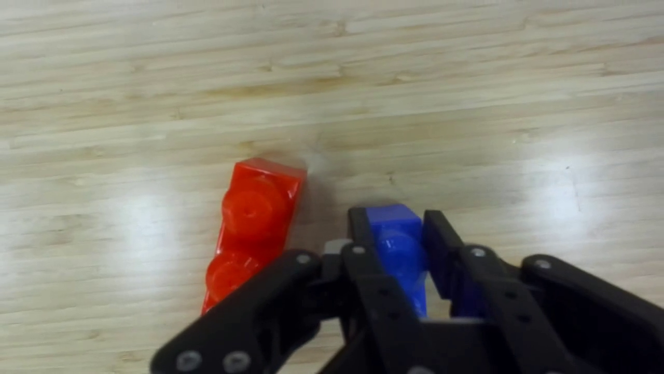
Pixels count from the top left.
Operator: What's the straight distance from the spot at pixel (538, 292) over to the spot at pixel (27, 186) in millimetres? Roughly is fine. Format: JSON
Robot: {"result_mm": 255}
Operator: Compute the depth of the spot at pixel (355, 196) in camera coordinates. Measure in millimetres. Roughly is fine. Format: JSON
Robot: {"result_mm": 212}
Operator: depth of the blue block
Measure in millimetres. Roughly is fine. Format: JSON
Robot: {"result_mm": 157}
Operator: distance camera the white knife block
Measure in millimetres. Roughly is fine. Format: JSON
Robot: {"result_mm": null}
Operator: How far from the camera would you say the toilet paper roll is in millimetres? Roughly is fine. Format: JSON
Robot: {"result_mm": null}
